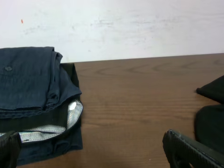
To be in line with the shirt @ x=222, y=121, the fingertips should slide 27 centimeters to the right.
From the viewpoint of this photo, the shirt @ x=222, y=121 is 31 centimeters away.
